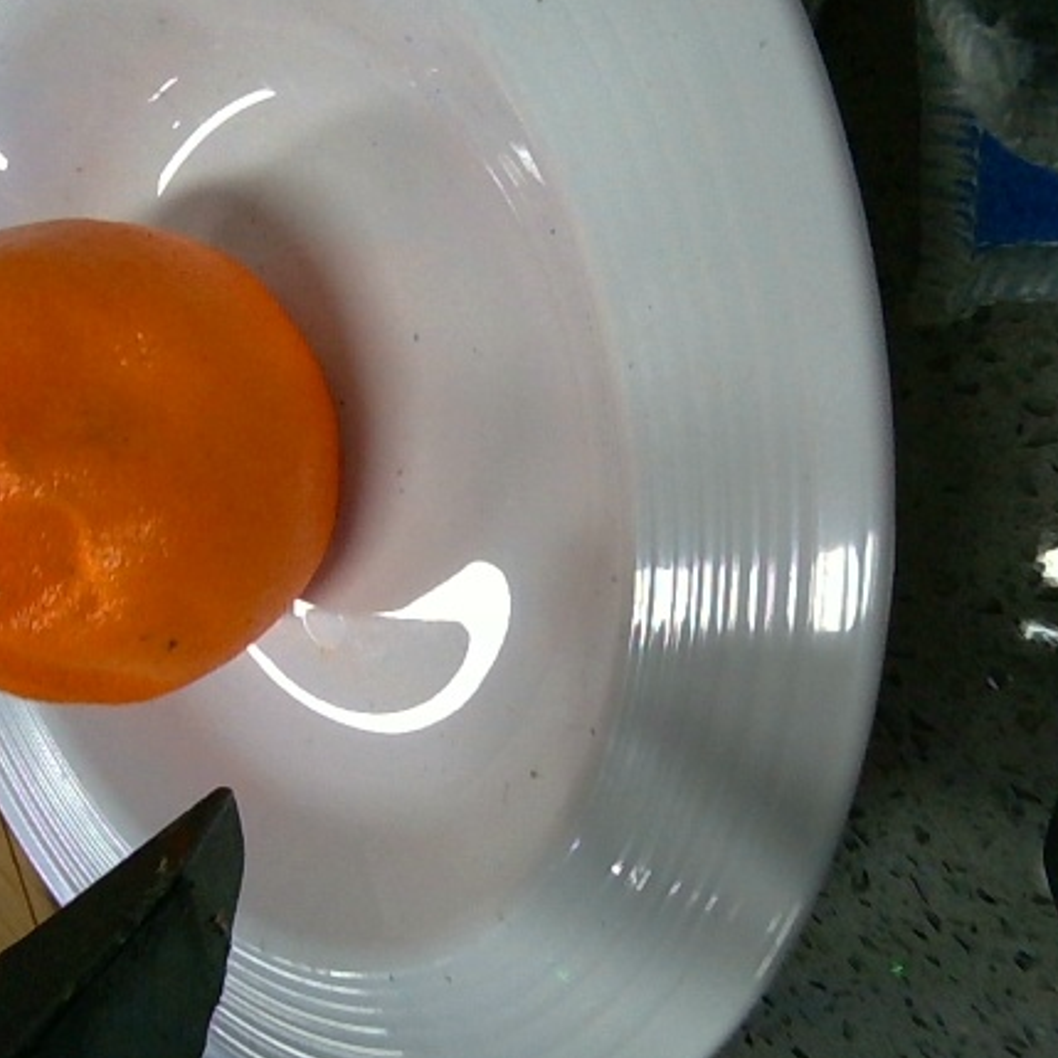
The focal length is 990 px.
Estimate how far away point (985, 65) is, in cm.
7.8
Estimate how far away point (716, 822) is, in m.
0.107
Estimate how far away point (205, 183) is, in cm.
16.6
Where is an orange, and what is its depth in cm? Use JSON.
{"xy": [90, 462], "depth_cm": 12.7}
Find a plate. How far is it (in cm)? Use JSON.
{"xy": [741, 706], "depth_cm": 10.3}
